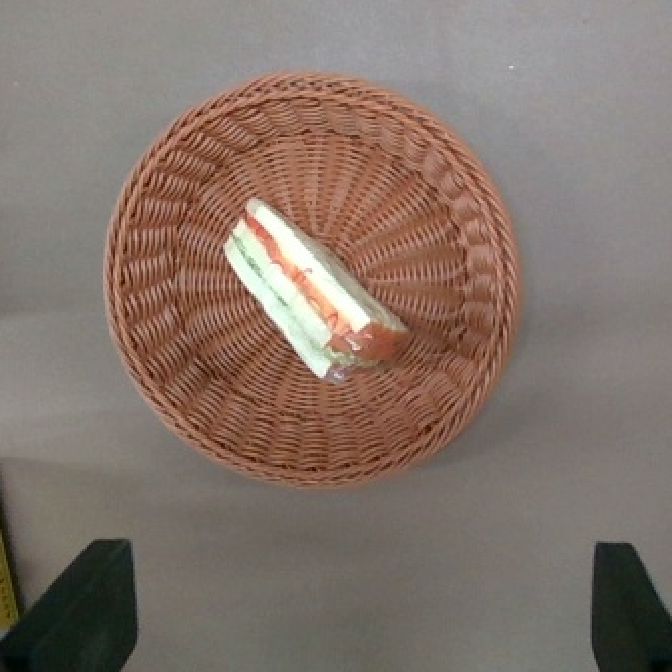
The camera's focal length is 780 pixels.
Would you say the reddish-brown woven basket is wider than 67 centimeters? Write 1 for yes and 0 for no.
Answer:
0
